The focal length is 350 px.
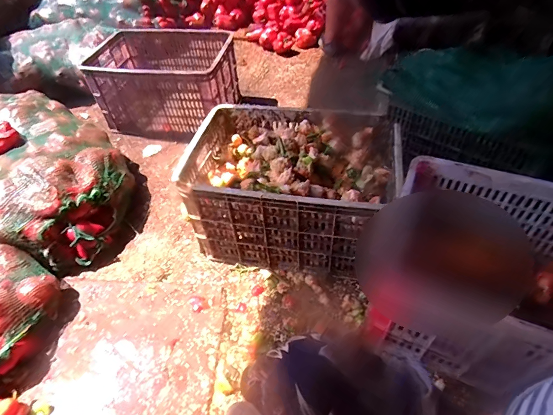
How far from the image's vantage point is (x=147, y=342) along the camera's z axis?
831 mm

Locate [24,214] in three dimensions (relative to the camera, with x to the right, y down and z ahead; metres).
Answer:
(-0.668, 0.018, 0.920)

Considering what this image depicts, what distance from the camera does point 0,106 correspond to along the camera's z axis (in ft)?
3.890

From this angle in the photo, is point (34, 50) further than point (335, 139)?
Yes

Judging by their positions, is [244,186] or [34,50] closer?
[244,186]

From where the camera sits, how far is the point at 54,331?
86.0cm

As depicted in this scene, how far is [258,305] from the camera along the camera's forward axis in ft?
2.966

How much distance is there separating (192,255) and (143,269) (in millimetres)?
143

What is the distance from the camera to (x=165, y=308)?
901mm

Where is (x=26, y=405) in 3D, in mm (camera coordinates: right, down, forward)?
(-529, 417, 733)

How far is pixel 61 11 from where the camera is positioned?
191.1 centimetres

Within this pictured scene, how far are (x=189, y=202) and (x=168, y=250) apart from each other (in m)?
0.271

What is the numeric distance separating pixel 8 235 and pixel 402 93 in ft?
3.750

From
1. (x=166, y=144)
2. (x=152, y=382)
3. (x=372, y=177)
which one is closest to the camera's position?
(x=152, y=382)

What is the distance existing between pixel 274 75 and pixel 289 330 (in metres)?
1.431

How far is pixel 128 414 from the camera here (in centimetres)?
73.2

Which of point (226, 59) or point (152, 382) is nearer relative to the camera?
point (152, 382)

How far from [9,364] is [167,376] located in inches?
13.34

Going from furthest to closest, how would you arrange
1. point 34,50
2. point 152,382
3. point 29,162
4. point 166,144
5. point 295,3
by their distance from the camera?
point 295,3
point 34,50
point 166,144
point 29,162
point 152,382

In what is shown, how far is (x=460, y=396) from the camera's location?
2.405 feet

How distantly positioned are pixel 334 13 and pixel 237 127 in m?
1.302

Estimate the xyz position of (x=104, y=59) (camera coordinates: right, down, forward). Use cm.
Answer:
(-72.9, -62.7, 147.3)

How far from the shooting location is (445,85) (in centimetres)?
92.5
